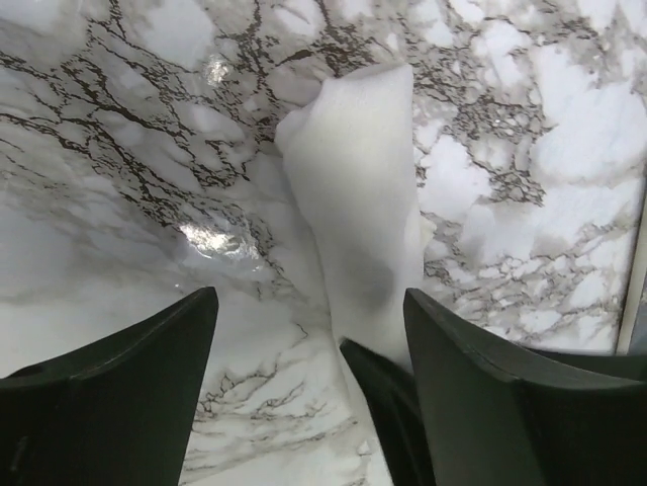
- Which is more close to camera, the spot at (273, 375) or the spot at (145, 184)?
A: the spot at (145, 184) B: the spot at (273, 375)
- A
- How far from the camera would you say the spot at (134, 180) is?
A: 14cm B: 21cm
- A
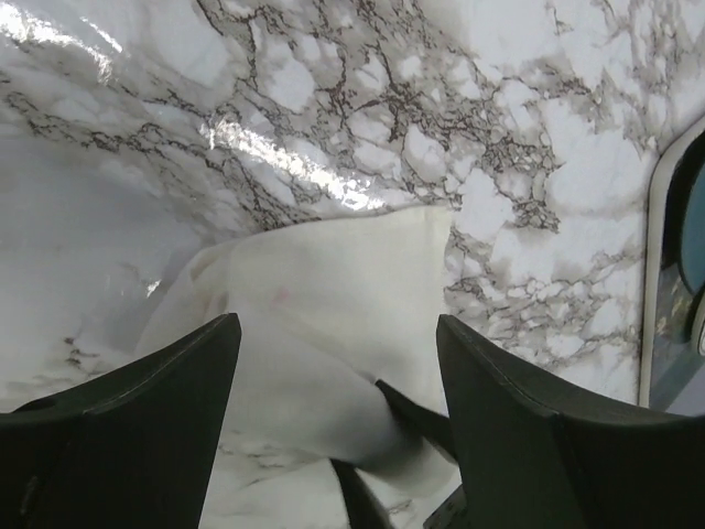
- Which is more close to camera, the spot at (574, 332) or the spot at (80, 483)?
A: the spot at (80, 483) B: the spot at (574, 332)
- A
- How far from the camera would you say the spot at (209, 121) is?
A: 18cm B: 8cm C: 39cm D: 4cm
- A
